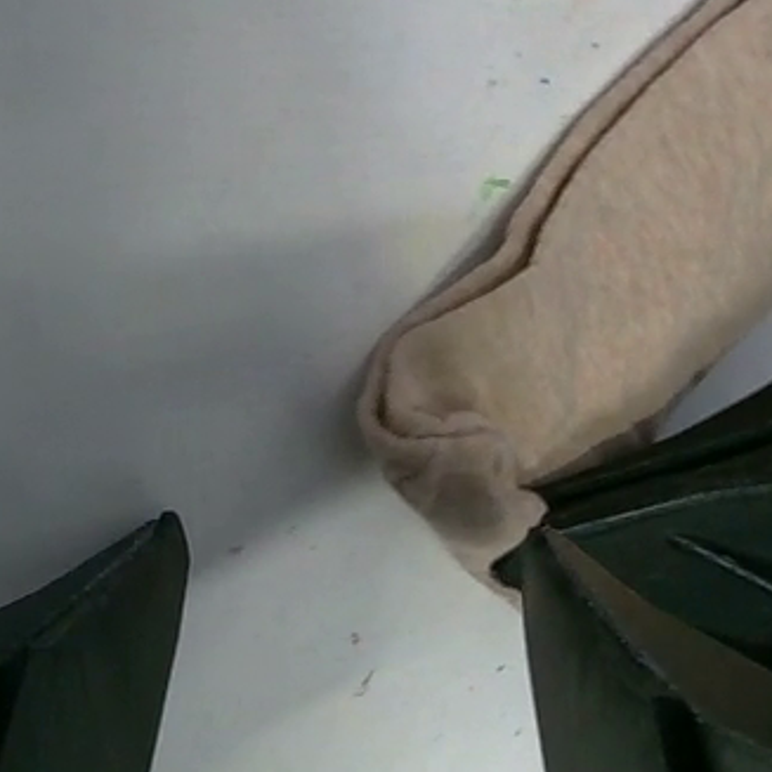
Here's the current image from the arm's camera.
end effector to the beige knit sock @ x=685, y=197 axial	80 mm.
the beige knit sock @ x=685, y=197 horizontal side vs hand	Right.
